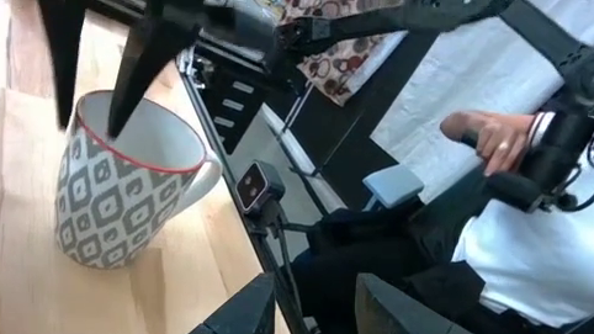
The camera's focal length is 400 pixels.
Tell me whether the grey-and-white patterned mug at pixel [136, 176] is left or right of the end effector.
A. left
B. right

A

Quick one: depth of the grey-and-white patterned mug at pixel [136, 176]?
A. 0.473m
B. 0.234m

B

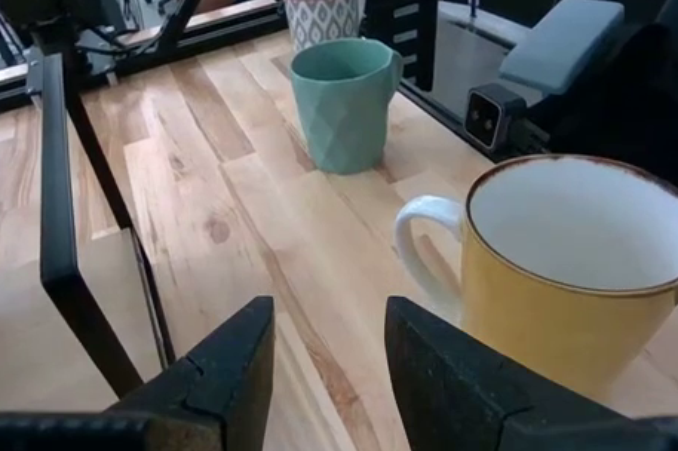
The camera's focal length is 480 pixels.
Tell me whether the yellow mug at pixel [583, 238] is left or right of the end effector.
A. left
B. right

B

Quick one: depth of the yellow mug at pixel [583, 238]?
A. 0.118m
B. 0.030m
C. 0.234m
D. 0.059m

C

